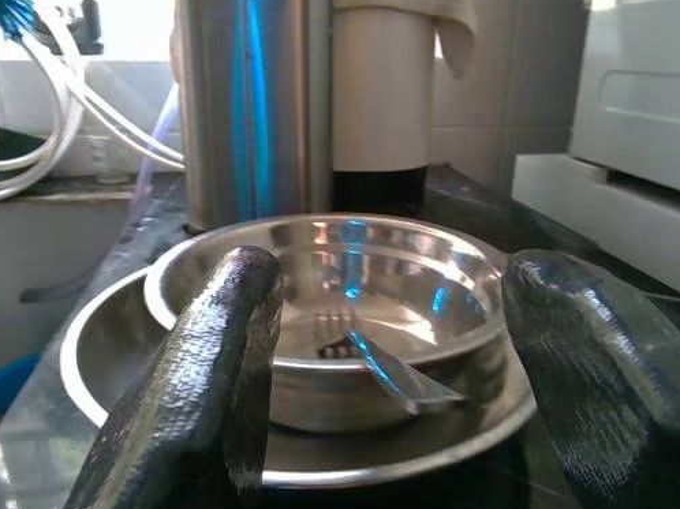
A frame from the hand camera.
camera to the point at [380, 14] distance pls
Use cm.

43.9 centimetres.

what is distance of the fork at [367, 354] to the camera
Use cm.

16.1 centimetres.

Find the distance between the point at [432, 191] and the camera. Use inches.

20.5 inches.

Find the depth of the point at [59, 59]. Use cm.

54.7 centimetres.

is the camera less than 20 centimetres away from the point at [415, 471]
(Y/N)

Y.

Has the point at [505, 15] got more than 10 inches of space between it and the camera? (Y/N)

Y.

